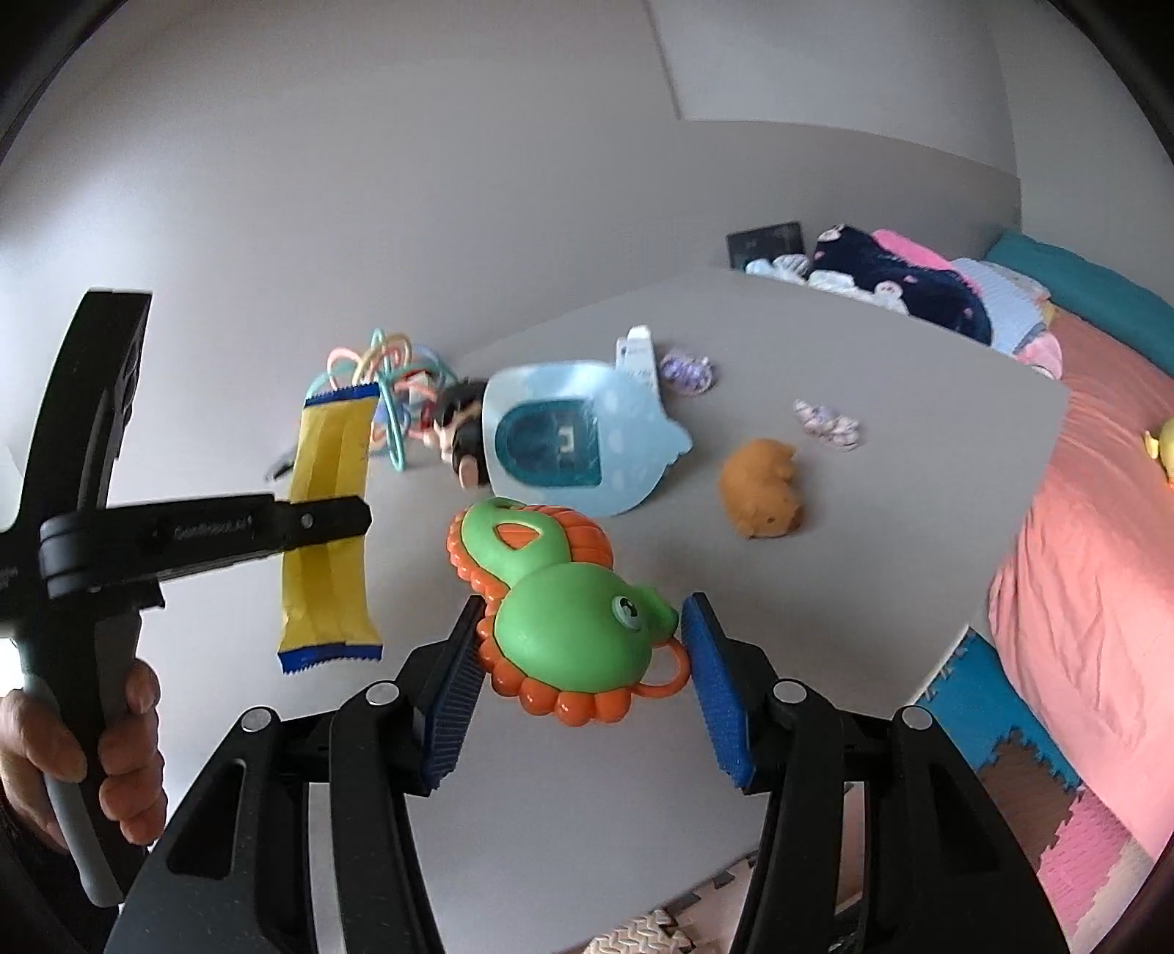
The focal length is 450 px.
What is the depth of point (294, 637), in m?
0.141
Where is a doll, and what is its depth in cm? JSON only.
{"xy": [461, 434], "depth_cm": 24.4}
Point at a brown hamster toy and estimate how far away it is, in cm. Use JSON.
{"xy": [763, 492], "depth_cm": 18.2}
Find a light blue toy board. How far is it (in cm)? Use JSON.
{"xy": [573, 439], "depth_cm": 22.1}
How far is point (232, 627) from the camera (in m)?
0.229
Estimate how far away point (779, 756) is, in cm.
6.4
